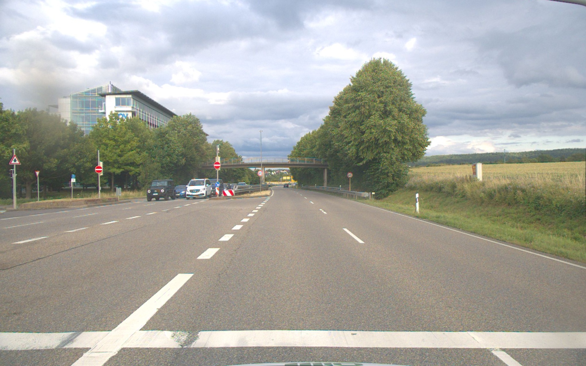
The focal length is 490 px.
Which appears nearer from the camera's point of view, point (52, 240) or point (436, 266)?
point (436, 266)

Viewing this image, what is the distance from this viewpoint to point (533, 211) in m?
20.3

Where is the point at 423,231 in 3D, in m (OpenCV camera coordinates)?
(4.05, 1.57, 15.92)

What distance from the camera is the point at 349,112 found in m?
48.0

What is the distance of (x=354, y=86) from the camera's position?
48247 mm

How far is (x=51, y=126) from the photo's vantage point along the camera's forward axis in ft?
182

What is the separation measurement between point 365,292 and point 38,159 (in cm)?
5612

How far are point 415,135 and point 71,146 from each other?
3961 centimetres

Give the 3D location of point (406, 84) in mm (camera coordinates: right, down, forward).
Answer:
(11267, -9544, 51342)

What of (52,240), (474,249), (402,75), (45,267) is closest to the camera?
(45,267)

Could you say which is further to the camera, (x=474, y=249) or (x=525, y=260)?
(x=474, y=249)

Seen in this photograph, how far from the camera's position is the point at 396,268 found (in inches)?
351

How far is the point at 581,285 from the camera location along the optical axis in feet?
24.7

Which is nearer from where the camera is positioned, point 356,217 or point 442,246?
point 442,246

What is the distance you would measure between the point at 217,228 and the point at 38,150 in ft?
150

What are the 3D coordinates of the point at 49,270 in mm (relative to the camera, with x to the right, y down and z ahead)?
(-4380, 1513, 8685)

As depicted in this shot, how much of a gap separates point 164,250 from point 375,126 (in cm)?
3747

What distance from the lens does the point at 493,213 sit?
76.0 ft

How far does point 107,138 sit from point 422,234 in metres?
71.4

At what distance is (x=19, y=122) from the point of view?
55.5 m

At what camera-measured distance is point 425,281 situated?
7.62 metres

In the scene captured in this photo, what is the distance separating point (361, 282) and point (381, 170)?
4040cm

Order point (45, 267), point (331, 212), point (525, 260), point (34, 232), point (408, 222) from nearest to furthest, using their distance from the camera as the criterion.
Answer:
point (45, 267) < point (525, 260) < point (34, 232) < point (408, 222) < point (331, 212)
